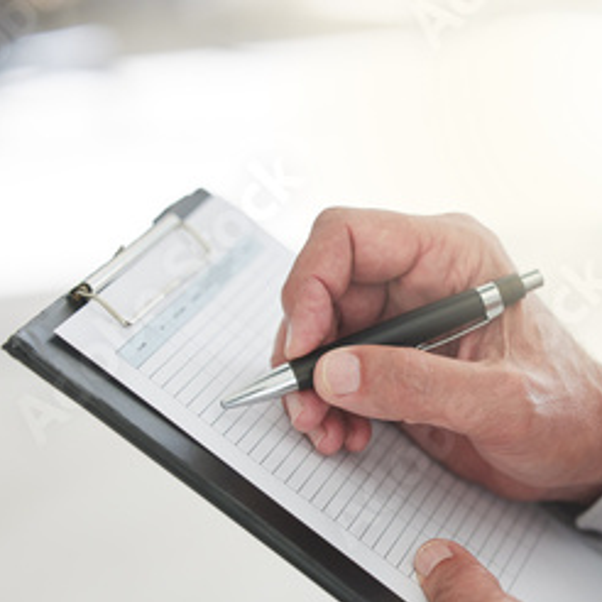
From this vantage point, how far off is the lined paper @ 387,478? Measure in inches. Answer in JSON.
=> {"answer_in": 23.6}
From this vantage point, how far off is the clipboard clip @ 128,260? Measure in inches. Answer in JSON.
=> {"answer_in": 22.5}
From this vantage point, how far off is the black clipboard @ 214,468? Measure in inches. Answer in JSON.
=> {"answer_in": 21.2}
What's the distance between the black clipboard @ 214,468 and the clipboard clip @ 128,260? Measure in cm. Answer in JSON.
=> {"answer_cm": 9.6}
